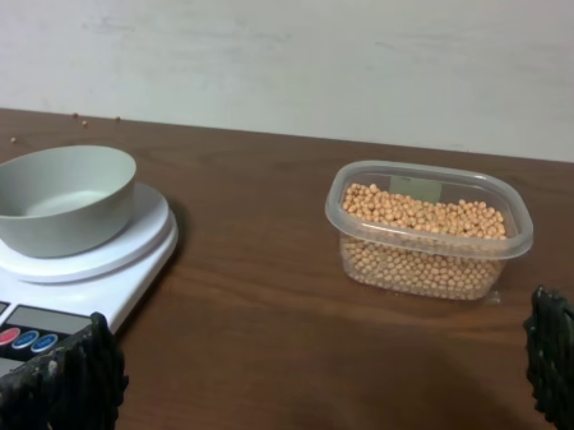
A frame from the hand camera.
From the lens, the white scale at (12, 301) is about 12 inches away.
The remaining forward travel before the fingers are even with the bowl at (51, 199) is 10 inches.
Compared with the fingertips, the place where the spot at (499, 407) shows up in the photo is lower.
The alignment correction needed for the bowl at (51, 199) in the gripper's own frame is 9 inches to the left and 3 inches down.
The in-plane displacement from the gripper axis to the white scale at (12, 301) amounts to 9 inches to the left and 5 inches down.
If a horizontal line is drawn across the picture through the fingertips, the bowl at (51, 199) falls above it.
